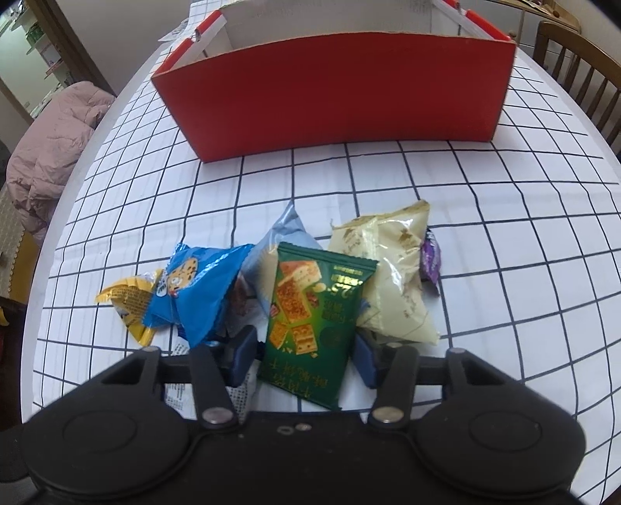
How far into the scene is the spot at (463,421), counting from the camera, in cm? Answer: About 4.9 cm.
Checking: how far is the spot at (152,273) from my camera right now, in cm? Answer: About 21.2 cm.
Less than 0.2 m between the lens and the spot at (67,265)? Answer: No.
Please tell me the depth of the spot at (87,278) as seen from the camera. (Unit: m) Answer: About 0.233 m.
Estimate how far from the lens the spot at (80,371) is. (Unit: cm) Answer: About 19.2 cm.
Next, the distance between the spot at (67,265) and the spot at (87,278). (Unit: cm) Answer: About 5.6 cm.
